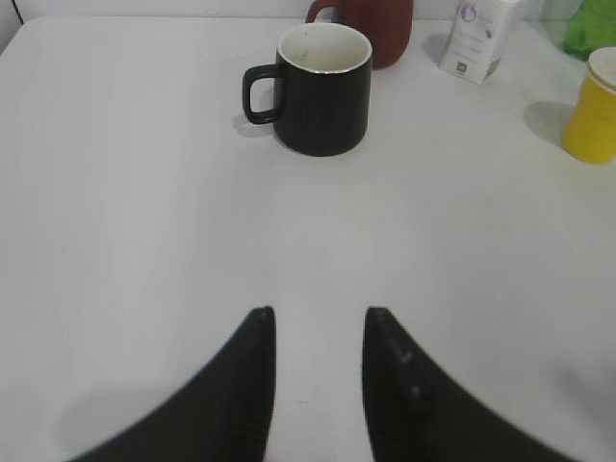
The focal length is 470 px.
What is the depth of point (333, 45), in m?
0.437
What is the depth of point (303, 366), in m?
0.297
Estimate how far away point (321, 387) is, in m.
0.289
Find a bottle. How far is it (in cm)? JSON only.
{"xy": [591, 31], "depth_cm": 54.5}
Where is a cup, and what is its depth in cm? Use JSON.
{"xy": [320, 72], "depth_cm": 37.5}
